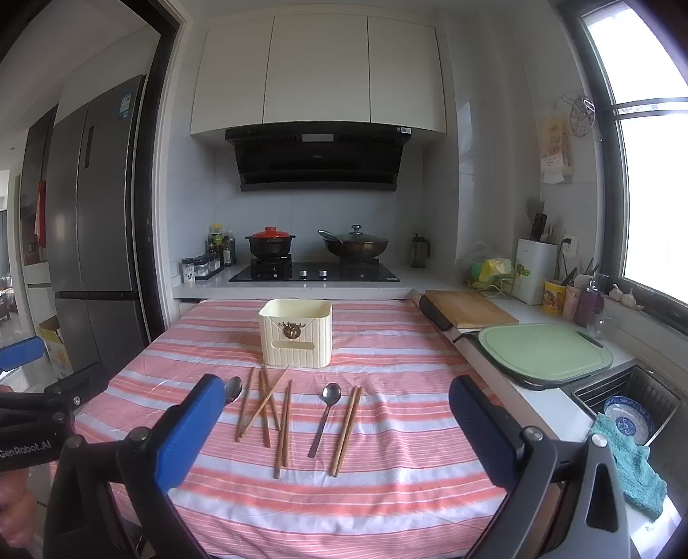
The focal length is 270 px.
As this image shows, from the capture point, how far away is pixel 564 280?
762 millimetres

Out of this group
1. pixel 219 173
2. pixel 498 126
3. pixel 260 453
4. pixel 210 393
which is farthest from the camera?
pixel 219 173

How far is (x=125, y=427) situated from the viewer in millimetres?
308

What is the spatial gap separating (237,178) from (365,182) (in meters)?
0.745

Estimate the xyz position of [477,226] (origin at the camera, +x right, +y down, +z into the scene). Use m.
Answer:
(0.601, -0.245, 1.105)

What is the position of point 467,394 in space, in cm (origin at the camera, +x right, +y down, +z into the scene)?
(5.1, 4.6, 9.6)

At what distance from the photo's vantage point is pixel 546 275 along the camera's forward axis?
83.6 centimetres

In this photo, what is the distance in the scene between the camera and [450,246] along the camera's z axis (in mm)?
1190

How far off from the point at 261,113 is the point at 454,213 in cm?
99.1

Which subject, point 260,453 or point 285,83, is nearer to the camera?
point 260,453

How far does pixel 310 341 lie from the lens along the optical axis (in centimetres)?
57.1

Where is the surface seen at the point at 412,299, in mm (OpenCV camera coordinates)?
(275, 80, 1064)

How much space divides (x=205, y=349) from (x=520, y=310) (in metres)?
1.016

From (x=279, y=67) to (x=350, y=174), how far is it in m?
0.696

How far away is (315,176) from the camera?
1.376m

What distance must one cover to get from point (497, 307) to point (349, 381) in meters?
0.562

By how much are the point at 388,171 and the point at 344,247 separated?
0.526 meters

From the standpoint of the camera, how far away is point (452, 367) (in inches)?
22.81

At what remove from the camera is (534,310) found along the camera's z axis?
815 mm

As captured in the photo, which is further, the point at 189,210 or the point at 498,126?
the point at 189,210

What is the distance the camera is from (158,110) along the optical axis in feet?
2.460

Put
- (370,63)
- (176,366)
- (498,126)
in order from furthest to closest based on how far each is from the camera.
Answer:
(370,63)
(498,126)
(176,366)

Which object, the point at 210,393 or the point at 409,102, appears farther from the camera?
the point at 409,102
